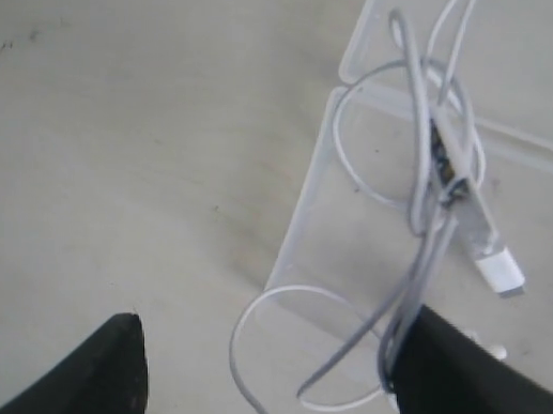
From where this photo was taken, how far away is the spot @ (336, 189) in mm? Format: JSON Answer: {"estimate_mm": 195}
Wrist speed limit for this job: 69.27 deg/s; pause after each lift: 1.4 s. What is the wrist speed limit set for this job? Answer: 69.27 deg/s
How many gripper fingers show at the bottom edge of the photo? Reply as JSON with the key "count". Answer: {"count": 2}
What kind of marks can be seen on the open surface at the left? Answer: Small dark specks
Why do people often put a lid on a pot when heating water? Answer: A lid keeps heat in, so the water boils sooner.
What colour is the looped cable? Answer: The looped cable is white.
